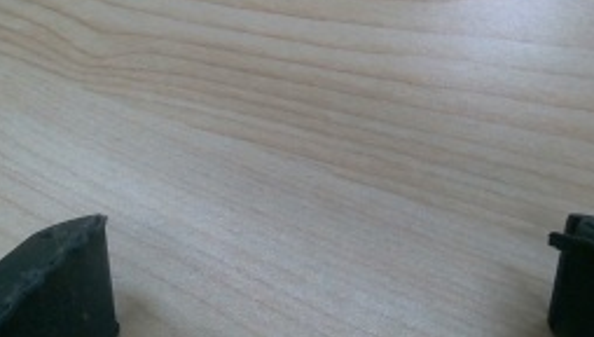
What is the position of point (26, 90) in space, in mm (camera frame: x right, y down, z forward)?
(-68, -20, 128)

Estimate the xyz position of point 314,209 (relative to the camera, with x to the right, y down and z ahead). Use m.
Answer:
(0.004, 0.009, 0.111)

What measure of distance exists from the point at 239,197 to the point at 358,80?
4.4 cm

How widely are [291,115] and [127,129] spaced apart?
39 millimetres

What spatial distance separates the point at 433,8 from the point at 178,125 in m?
0.077

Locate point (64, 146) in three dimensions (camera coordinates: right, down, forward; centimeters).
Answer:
(-5.5, -0.5, 11.9)

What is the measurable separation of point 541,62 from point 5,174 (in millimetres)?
134

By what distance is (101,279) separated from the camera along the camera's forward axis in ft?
0.265

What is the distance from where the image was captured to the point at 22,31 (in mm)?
139

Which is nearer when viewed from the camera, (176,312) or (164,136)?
(176,312)

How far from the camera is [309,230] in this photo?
0.108 meters

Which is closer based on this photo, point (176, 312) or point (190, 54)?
point (176, 312)

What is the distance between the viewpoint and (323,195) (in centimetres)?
11.2

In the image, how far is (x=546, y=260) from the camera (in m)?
0.105

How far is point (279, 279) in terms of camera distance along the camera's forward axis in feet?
0.335

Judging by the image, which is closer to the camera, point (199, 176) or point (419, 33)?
point (199, 176)

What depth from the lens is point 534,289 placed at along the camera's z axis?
10.2 cm

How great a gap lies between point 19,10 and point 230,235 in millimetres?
93

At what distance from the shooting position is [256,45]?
5.37 inches

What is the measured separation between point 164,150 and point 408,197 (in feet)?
0.185

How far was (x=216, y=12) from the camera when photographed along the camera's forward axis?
0.143 metres
